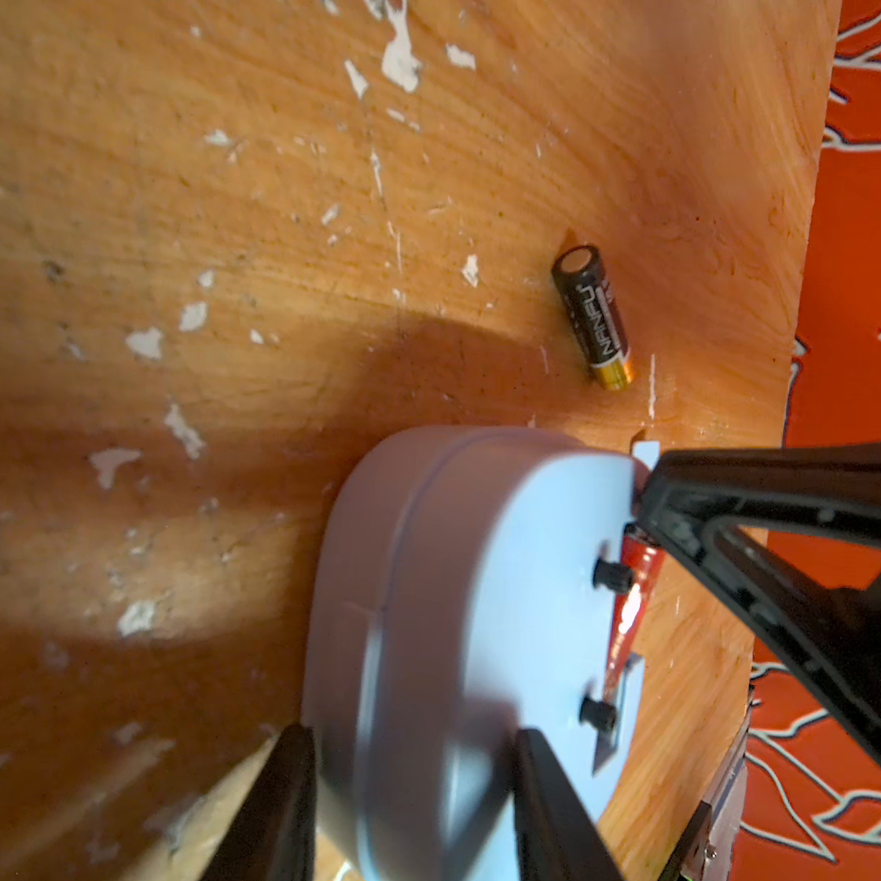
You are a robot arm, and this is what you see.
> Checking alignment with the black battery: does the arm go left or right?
right
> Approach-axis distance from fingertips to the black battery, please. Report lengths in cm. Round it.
10 cm
